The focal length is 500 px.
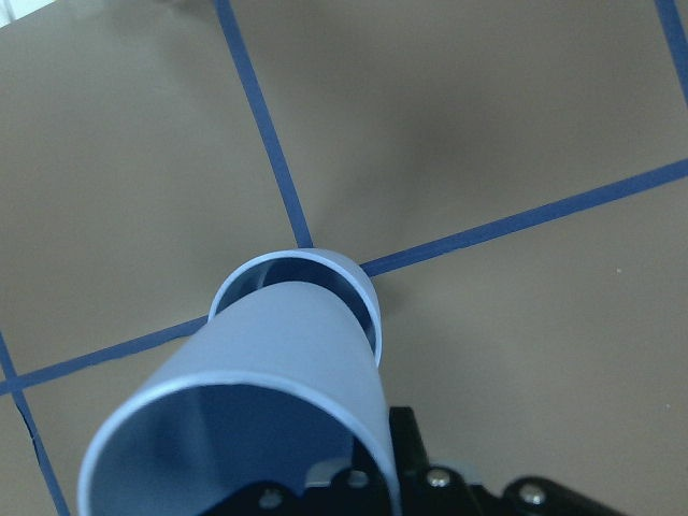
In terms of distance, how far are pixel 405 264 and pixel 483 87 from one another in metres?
0.115

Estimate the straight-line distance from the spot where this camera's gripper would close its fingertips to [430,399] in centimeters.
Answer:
16.8

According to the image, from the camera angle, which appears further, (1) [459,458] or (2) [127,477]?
(1) [459,458]

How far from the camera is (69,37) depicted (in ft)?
1.091

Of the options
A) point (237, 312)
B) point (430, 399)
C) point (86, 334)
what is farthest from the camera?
point (86, 334)

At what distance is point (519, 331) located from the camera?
307 millimetres

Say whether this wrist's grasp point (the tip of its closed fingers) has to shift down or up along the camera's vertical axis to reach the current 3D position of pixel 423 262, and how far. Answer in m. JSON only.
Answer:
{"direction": "up", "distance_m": 0.055}

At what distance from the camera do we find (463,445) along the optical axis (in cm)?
32.0

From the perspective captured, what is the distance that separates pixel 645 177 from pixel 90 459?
30.3 centimetres

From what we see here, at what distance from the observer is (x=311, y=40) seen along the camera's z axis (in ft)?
1.013

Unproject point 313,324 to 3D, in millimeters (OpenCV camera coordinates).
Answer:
(-11, 22, 163)

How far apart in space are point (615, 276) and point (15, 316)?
0.405m

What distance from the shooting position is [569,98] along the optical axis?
29.0 cm

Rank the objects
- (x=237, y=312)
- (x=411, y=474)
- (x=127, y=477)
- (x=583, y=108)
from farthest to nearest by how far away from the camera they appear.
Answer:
(x=583, y=108) → (x=237, y=312) → (x=127, y=477) → (x=411, y=474)

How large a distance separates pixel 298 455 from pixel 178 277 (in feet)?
0.611

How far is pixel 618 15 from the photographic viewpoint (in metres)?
0.282

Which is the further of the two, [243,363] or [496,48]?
[496,48]

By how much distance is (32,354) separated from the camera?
0.361m

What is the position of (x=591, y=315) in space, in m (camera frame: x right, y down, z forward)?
(0.147, 0.034, 0.300)

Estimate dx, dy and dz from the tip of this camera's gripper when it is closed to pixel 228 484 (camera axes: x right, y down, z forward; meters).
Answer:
(-0.053, 0.022, 0.016)

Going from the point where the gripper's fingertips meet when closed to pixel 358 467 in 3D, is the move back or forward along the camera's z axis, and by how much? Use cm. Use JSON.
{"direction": "back", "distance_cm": 4.0}

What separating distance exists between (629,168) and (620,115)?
31mm

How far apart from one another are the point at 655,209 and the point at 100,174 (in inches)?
13.79

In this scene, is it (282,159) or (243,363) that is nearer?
(243,363)

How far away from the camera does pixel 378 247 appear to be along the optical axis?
12.40 inches

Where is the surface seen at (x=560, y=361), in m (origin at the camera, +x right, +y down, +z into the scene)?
(0.131, 0.063, 0.305)

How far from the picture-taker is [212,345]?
0.453 ft
